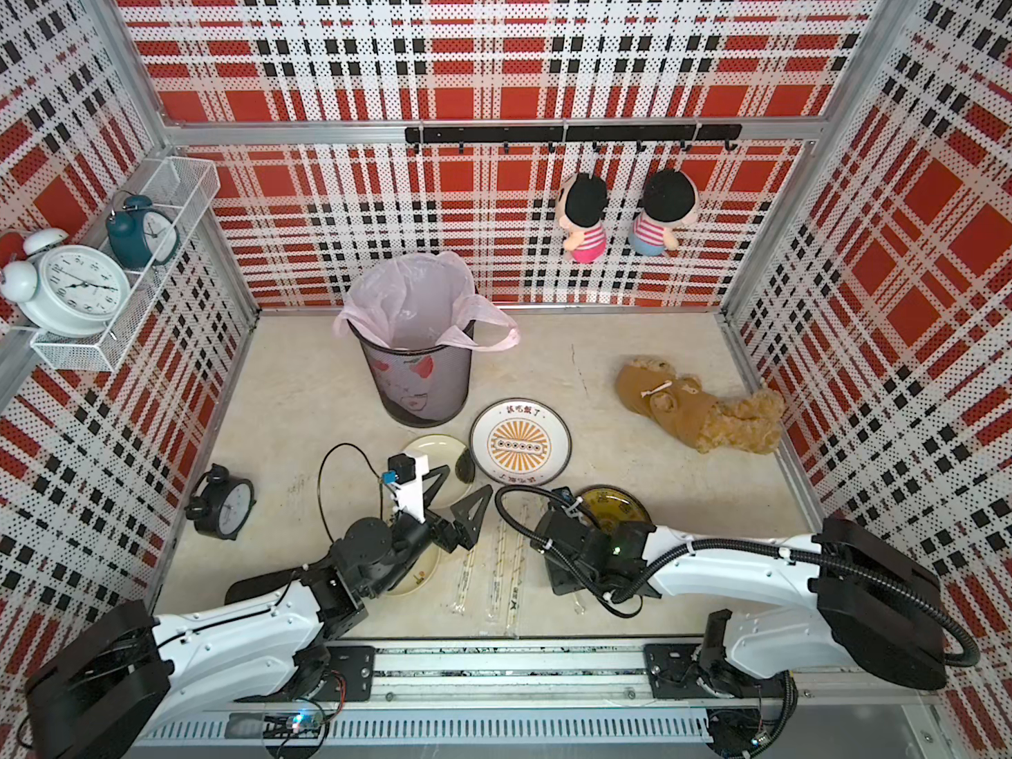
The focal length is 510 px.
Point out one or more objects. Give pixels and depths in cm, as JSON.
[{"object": "brown teddy bear plush", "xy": [751, 422], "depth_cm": 90.2}, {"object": "wrapped disposable chopsticks", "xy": [517, 571], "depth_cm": 84.8}, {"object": "black alarm clock", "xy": [221, 505], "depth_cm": 82.7}, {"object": "pink striped hanging doll", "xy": [581, 211], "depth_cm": 97.1}, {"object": "teal alarm clock", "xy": [140, 236], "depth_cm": 72.4}, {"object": "white twin-bell alarm clock", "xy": [59, 288], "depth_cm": 62.3}]
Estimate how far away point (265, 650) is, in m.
0.545
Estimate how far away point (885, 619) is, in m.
0.424
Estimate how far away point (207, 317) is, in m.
1.098
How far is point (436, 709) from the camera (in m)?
0.725
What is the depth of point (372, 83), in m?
0.865
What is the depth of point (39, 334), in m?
0.624
